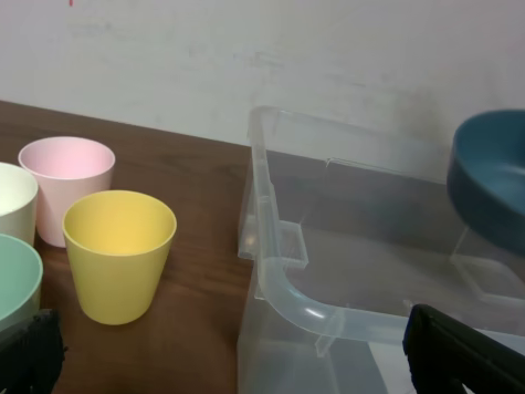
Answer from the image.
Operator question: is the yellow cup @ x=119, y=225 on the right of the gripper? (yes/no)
no

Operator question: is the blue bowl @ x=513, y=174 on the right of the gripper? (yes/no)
yes

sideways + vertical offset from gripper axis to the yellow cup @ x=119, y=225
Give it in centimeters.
Move 8.7 centimeters left and 7.6 centimeters down.

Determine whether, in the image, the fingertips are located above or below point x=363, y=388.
In the image, the fingertips are above point x=363, y=388.

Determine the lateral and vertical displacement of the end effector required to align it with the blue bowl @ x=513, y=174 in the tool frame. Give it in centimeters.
Go 28.0 centimeters right and 5.9 centimeters down.

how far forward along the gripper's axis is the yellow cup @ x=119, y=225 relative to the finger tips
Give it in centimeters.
About 18.3 centimeters.

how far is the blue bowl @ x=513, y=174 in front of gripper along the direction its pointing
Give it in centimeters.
I'd say 25.2 centimeters.

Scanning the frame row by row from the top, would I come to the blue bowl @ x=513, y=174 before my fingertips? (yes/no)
Yes.

